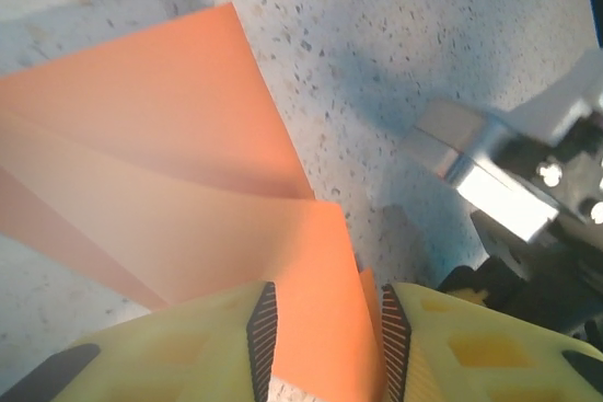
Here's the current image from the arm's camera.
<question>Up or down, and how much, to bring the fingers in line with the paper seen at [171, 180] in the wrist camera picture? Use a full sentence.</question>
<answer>In the gripper's own frame, the paper seen at [171, 180]'s up/down displacement from the approach line is 1.7 cm up.</answer>
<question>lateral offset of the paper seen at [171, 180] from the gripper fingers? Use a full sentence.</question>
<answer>Relative to the jaws, the side-to-side position of the paper seen at [171, 180] is 3.9 cm left.</answer>
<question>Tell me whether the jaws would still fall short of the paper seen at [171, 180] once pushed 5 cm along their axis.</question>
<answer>No.</answer>
